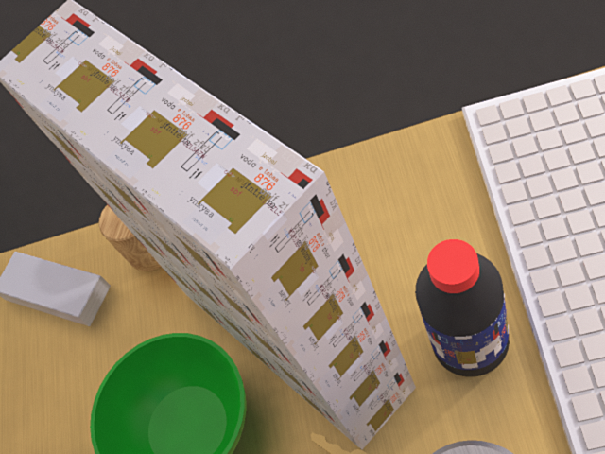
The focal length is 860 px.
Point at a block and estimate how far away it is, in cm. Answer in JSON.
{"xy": [53, 288], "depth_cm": 70.8}
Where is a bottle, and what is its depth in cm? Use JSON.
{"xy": [463, 309], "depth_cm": 52.2}
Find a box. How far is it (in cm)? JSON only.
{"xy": [217, 213], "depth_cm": 37.0}
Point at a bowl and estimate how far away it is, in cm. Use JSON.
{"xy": [170, 399], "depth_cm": 65.0}
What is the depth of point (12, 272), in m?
0.726
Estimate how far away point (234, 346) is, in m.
0.663
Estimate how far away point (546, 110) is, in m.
0.675
